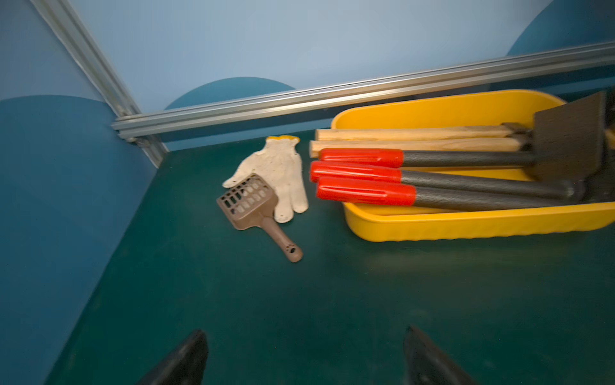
Query: If I wanted my jaws lined up with the yellow box at (x=379, y=223), how far would I slide sideways?
Result: The sideways correction needed to align the end effector with the yellow box at (x=379, y=223) is 88 millimeters right.
Query: Tell me how much farther the gripper must advance to line up with the white glove at (x=274, y=162).
Result: The remaining forward travel before the fingers are even with the white glove at (x=274, y=162) is 348 millimeters.
Query: How far left/right must the TCP travel to sit in line with the white glove at (x=274, y=162)?
Result: To be in line with the white glove at (x=274, y=162), the fingertips should slide 56 millimeters left.
